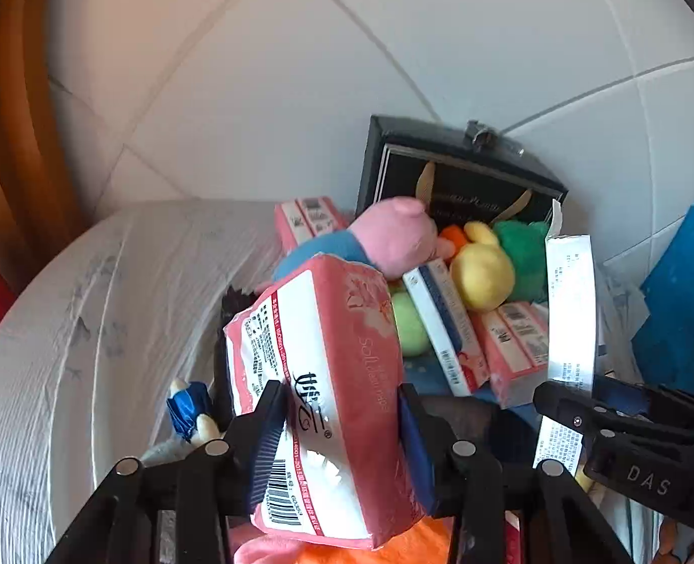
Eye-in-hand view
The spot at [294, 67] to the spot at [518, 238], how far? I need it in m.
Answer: Somewhere around 0.415 meters.
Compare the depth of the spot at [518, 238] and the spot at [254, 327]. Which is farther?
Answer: The spot at [518, 238] is the more distant one.
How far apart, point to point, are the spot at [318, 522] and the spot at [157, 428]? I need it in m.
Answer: Straight line: 0.245 meters.
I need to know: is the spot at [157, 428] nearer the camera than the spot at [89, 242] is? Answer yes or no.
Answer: yes
